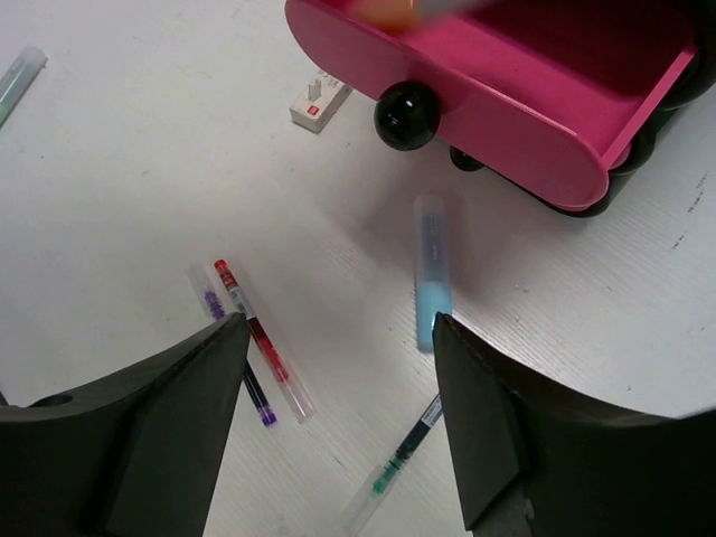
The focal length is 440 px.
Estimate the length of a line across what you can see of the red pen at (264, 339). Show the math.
True size ≈ 14.1 cm
Edge pixels: (219, 260), (308, 416)
Size in pixels = √((308 - 219)² + (416 - 260)²) = 180 px
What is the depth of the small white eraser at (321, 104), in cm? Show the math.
True size ≈ 3.2 cm
Edge pixels: (304, 90), (333, 113)
Size in pixels = √((333 - 304)² + (113 - 90)²) = 37 px
Depth = focal length · true size / size in pixels = 440 · 3.2 / 37 = 38.1 cm
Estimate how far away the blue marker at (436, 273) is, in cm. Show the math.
True size ≈ 2.3 cm
Edge pixels: (416, 273), (448, 273)
Size in pixels = 448 - 416 = 32 px
Depth = focal length · true size / size in pixels = 440 · 2.3 / 32 = 31.6 cm
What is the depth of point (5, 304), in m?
0.37
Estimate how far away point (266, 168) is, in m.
0.38
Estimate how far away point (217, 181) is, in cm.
38.4
